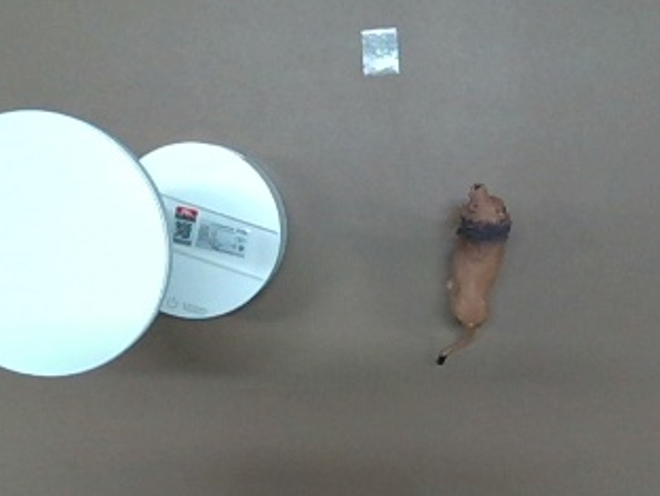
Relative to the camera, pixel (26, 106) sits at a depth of 0.582 meters.
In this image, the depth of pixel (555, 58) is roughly 0.559 meters.
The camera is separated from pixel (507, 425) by 0.579 meters.
